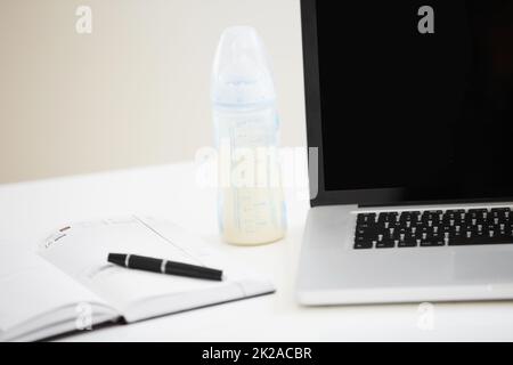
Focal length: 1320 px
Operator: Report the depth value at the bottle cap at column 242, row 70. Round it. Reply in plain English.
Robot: Along the camera's viewing axis, the bottle cap at column 242, row 70 is 140 centimetres out.
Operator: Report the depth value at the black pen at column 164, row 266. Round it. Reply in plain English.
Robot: Along the camera's viewing axis, the black pen at column 164, row 266 is 127 centimetres out.
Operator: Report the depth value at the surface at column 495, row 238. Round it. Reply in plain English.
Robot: Along the camera's viewing axis, the surface at column 495, row 238 is 131 centimetres out.
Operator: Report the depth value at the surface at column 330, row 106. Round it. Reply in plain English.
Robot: Along the camera's viewing axis, the surface at column 330, row 106 is 142 centimetres out.
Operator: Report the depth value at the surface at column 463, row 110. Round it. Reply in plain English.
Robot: Along the camera's viewing axis, the surface at column 463, row 110 is 140 centimetres out.
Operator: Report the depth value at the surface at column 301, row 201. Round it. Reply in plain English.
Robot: Along the camera's viewing axis, the surface at column 301, row 201 is 161 centimetres out.
